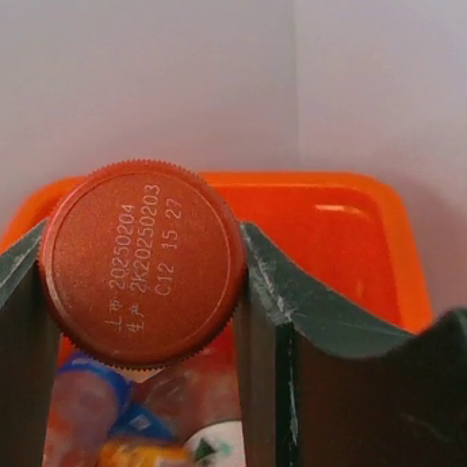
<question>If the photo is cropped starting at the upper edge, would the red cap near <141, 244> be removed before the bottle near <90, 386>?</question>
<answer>Yes.</answer>
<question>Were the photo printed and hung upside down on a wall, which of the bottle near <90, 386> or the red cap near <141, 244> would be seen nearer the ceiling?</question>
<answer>The bottle.</answer>
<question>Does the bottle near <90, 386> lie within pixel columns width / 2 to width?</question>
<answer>No.</answer>
